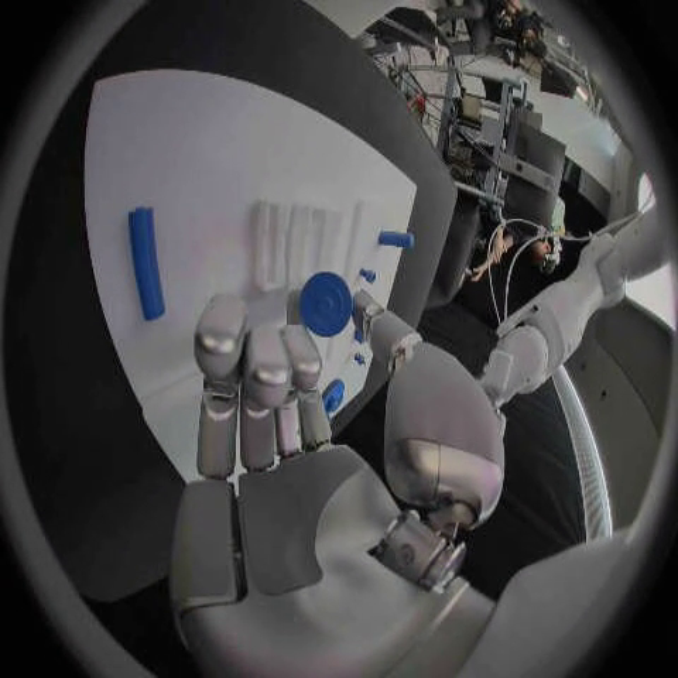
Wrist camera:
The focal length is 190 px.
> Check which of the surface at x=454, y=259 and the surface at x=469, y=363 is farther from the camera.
the surface at x=469, y=363
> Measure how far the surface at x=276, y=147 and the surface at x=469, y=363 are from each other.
217.8 centimeters
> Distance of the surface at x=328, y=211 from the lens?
16.1 centimeters
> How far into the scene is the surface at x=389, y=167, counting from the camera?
19.4 centimeters
